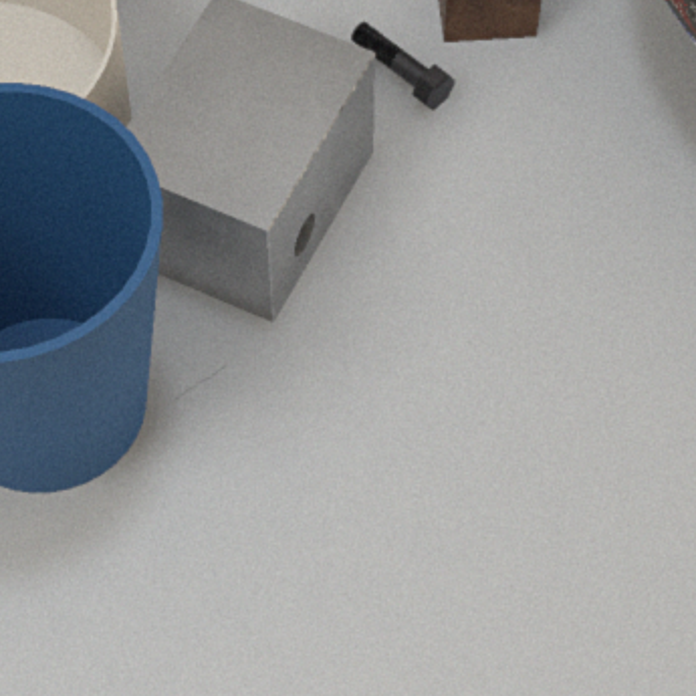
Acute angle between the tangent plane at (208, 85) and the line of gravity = 90°
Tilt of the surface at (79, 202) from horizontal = 82°
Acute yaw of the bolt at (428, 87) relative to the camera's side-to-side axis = 43°
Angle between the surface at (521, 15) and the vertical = 0°
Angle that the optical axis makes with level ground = 60°
